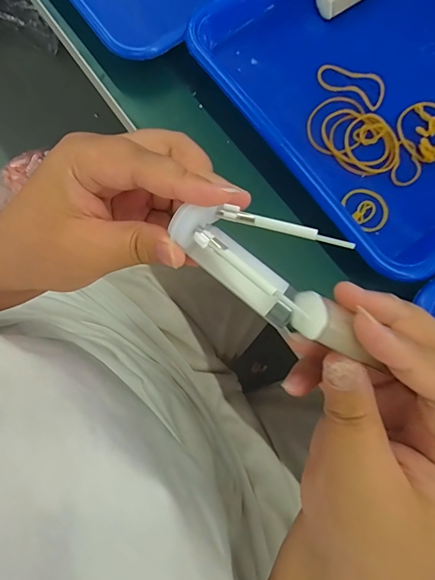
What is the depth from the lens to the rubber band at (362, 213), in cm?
27.3
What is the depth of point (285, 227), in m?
0.18
